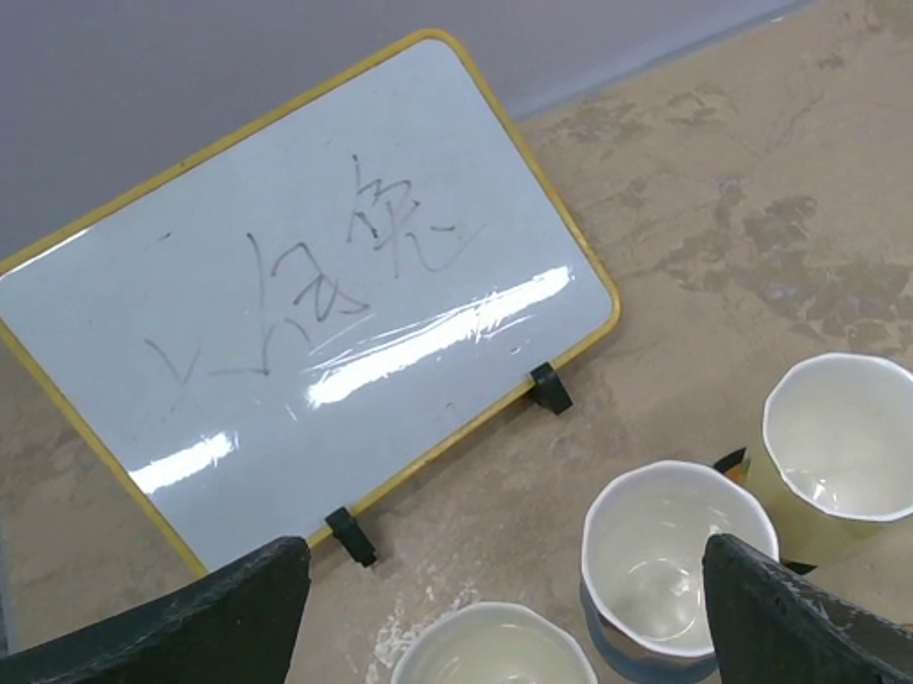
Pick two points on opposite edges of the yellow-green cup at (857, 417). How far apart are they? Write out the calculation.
Real span ≈ 8.3 cm
Opposite edges: (835, 353), (895, 524)
Apparent span = sqrt((895 - 835)^2 + (524 - 353)^2) = 181 px
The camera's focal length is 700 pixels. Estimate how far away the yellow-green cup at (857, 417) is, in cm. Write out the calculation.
Distance = focal length * real span / apparent span = 700 * 8.3 / 181 = 32.1 cm
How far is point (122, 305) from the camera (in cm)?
36.8
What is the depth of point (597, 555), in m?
0.314
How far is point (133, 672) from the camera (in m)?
0.083
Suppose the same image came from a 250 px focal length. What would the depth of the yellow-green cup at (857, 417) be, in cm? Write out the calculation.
Distance = focal length * real span / apparent span = 250 * 8.3 / 181 = 11.5 cm
